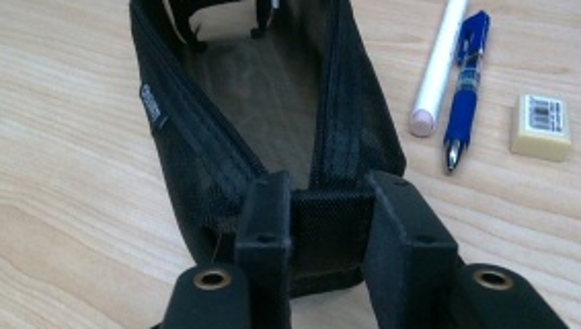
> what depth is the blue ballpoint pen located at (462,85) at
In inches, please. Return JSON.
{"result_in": 9.3}
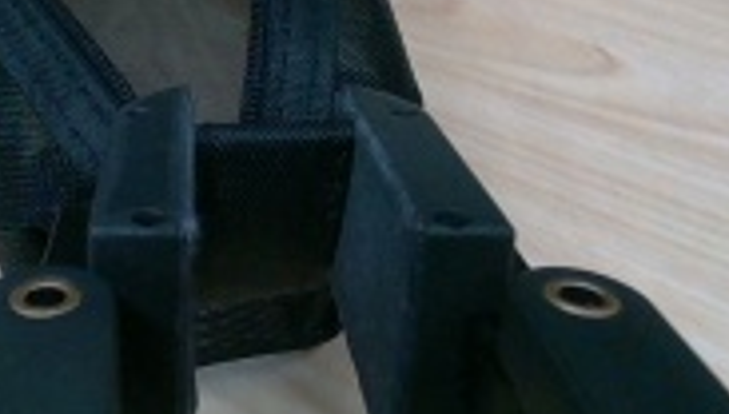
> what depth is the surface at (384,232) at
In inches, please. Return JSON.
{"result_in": 3.4}
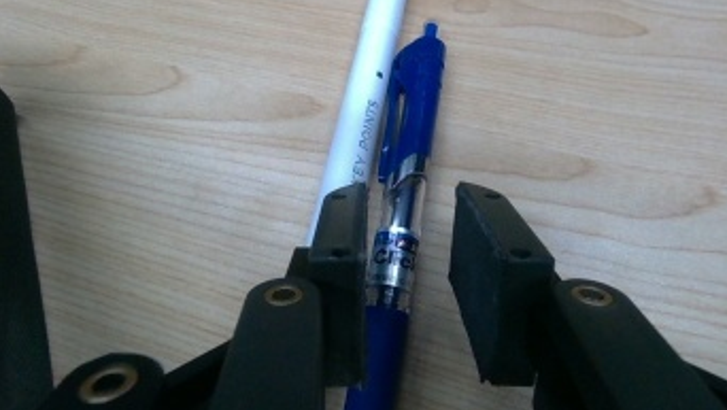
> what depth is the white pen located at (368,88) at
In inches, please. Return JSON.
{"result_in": 5.4}
